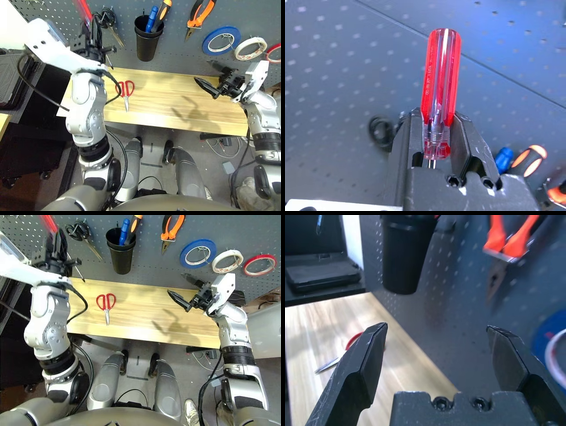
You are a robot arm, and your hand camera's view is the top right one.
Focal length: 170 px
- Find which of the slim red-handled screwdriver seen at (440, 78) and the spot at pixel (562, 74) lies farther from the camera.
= spot at pixel (562, 74)
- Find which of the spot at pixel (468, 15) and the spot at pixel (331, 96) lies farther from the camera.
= spot at pixel (331, 96)
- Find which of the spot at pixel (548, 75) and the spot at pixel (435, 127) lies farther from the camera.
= spot at pixel (548, 75)
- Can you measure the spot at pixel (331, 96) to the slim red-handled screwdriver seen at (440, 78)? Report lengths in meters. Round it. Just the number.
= 0.20
